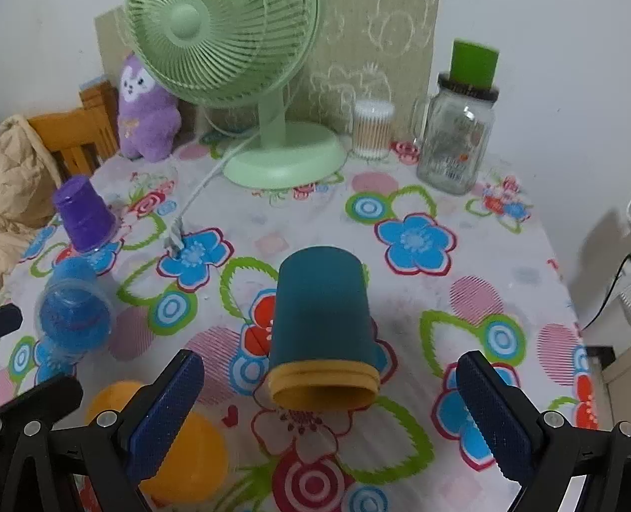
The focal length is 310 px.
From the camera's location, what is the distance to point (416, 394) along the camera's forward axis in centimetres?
19.2

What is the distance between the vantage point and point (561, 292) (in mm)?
244

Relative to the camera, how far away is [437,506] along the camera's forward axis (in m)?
0.134

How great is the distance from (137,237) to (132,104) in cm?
23.7

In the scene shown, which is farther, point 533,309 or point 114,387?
point 533,309

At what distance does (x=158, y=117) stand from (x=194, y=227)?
228 mm

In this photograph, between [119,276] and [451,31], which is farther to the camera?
[451,31]

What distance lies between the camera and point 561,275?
0.850ft

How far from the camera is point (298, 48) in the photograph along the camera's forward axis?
22.2cm

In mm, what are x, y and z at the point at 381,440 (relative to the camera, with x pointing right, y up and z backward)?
(42, -120, -171)

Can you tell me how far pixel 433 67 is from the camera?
1.191 feet

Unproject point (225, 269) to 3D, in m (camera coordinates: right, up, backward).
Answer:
(-0.084, -0.012, -0.278)

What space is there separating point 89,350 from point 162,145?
1.120ft

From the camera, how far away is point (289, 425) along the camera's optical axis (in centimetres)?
18.1

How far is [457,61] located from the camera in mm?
255

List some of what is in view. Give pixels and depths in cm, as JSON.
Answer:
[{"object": "tabletop", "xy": [432, 244], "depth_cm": 29.3}, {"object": "teal cup", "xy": [319, 314], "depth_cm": 17.9}]

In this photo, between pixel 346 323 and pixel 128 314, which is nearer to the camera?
pixel 346 323

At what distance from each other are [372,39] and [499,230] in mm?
313
